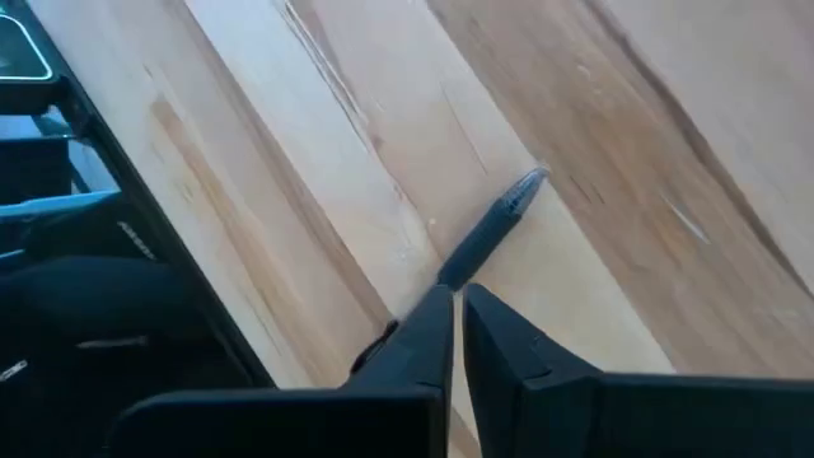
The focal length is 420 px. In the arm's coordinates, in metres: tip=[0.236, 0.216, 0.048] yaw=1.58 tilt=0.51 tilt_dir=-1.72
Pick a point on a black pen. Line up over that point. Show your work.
Black pen: at (501, 218)
Where the gripper would land: (512, 247)
Gap right in the picture ≈ -0.004 m
Gap up in the picture ≈ 0.012 m
Picture right, in the arm's axes = (cos(yaw), sin(yaw)) = (cos(1.58), sin(1.58)) = (-0.009, 1.000)
Picture up, in the arm's axes = (-sin(yaw), cos(yaw)) = (-1.000, -0.009)
Move = gap right × picture right + gap up × picture up = -0.004 × (-0.009, 1.000) + 0.012 × (-1.000, -0.009) = (-0.012, -0.004) m
Target = tip + move = (0.236, 0.216) + (-0.012, -0.004) = (0.224, 0.212) m
Length of the move = √((-0.012)² + (-0.004)²) = 0.013 m
Lined up before moving (within 0.02 m)? 0.013 < 0.02, so yes
